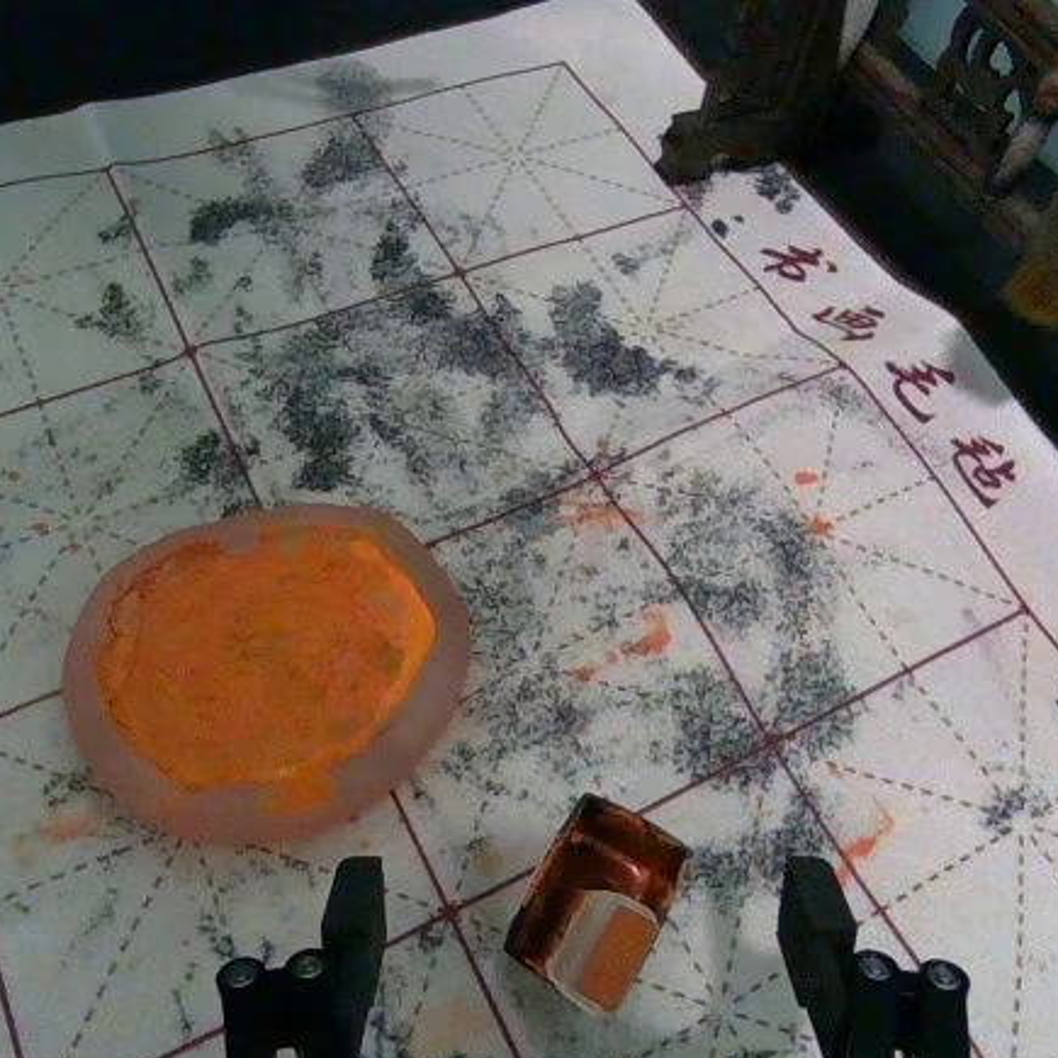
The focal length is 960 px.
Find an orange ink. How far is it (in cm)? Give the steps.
Position in the image: (256, 667)
Edges: (169, 777), (342, 530)
Span in the image = √((342 - 169)² + (777 - 530)²) = 302 px
Physical span ≈ 7.9 cm
Distance = focal length · physical span / span in the image = 960 · 7.9 / 302 = 25.1 cm
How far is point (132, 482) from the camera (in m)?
0.29
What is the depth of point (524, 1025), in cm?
22.6
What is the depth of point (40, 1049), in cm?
21.4
